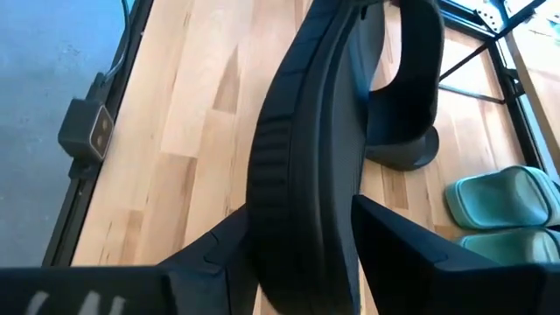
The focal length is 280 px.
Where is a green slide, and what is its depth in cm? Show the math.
Position in the image: (508, 198)
Endpoints: (500, 170), (504, 227)
Size in the image = sqrt((504 - 500)**2 + (227 - 170)**2) = 57 px
Actual size ~ 9.7 cm
Depth = focal length * actual size / size in the image = 280 * 9.7 / 57 = 47.6 cm
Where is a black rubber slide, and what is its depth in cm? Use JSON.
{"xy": [306, 160], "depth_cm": 7.2}
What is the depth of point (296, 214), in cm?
7.1
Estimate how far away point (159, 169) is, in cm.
31.2
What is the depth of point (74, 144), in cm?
24.9
